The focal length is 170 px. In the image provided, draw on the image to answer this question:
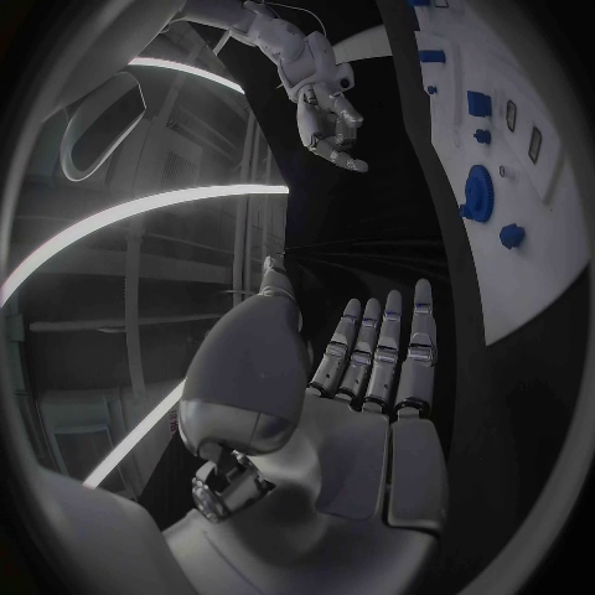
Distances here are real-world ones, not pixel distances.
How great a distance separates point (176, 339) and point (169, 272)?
74.9 centimetres

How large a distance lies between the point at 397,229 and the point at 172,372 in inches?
113.86

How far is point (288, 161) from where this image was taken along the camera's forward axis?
4.219ft

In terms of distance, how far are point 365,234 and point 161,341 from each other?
8.387ft

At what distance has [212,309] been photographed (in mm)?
2194

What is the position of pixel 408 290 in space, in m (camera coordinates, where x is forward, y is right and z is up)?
(0.776, 0.575, 0.032)

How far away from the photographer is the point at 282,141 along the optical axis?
1198mm

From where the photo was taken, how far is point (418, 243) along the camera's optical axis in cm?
88.9

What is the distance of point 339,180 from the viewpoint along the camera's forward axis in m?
1.134

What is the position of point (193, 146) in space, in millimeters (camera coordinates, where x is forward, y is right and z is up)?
(1791, -1569, 1797)

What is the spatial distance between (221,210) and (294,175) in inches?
56.81

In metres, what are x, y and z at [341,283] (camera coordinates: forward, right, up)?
(1.033, 0.262, 0.076)

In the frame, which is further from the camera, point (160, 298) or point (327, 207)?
point (160, 298)

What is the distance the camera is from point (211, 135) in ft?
6.436

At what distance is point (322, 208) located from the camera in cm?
131.6

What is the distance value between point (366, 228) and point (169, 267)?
2197mm

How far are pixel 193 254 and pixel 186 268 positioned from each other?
0.194 metres

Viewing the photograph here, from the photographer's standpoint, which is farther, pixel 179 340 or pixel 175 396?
pixel 179 340

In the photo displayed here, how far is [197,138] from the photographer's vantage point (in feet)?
5.926

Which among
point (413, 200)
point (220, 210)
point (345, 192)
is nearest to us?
point (413, 200)

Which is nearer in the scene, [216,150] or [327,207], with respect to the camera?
[327,207]

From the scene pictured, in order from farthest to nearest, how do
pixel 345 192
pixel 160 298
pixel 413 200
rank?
pixel 160 298
pixel 345 192
pixel 413 200

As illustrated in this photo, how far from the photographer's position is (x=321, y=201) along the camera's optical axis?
1.298 meters
